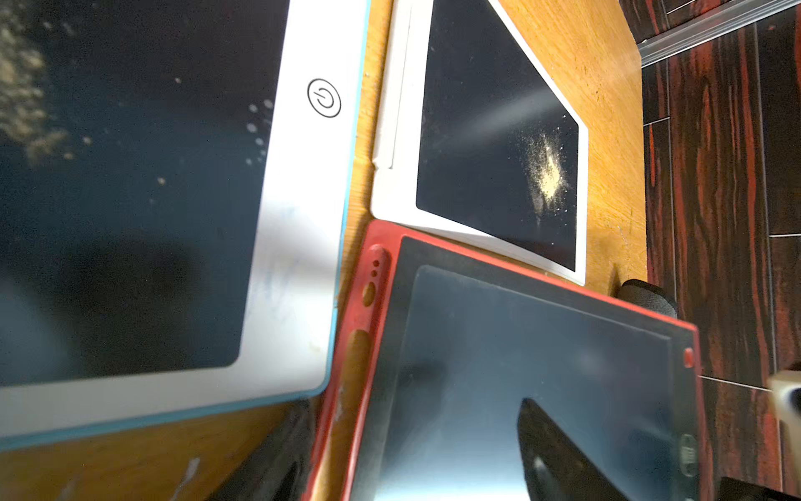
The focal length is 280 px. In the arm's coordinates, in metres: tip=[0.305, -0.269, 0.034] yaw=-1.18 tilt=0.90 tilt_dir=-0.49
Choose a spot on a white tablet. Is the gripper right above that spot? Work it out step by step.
White tablet: at (176, 168)
Where the gripper would land: (393, 403)
Offset right in the image: about -0.062 m
Offset up in the image: about 0.071 m
Image right, in the arm's axes = (cos(yaw), sin(yaw)) = (cos(-1.18), sin(-1.18)) = (0.381, -0.925)
Image up, in the arm's axes = (-sin(yaw), cos(yaw)) = (0.925, 0.381)
Move = offset right * image right + offset up * image up = -0.062 * (0.381, -0.925) + 0.071 * (0.925, 0.381) = (0.042, 0.084) m
Target = tip + move = (0.305, -0.269) + (0.042, 0.084) = (0.347, -0.185) m
Distance to move = sqrt(0.042^2 + 0.084^2) = 0.094 m
Lined up (within 0.02 m)? 0.094 >= 0.02, so no
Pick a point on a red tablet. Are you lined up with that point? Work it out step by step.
Red tablet: at (488, 335)
Where the gripper would land: (393, 403)
Offset right in the image: about 0.046 m
Offset up in the image: about 0.018 m
Image right, in the arm's axes = (cos(yaw), sin(yaw)) = (cos(-1.18), sin(-1.18)) = (0.381, -0.925)
Image up, in the arm's axes = (-sin(yaw), cos(yaw)) = (0.925, 0.381)
Move = offset right * image right + offset up * image up = 0.046 * (0.381, -0.925) + 0.018 * (0.925, 0.381) = (0.034, -0.036) m
Target = tip + move = (0.305, -0.269) + (0.034, -0.036) = (0.339, -0.305) m
Distance to move = sqrt(0.034^2 + (-0.036)^2) = 0.050 m
Lined up (within 0.02 m)? 0.050 >= 0.02, so no
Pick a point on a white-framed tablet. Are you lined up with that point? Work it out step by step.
White-framed tablet: at (482, 150)
Where the gripper would land: (393, 403)
Offset right in the image: about 0.078 m
Offset up in the image: about 0.111 m
Image right, in the arm's axes = (cos(yaw), sin(yaw)) = (cos(-1.18), sin(-1.18)) = (0.381, -0.925)
Image up, in the arm's axes = (-sin(yaw), cos(yaw)) = (0.925, 0.381)
Move = offset right * image right + offset up * image up = 0.078 * (0.381, -0.925) + 0.111 * (0.925, 0.381) = (0.132, -0.030) m
Target = tip + move = (0.305, -0.269) + (0.132, -0.030) = (0.437, -0.299) m
Distance to move = sqrt(0.132^2 + (-0.030)^2) = 0.135 m
Lined up (within 0.02 m)? 0.135 >= 0.02, so no
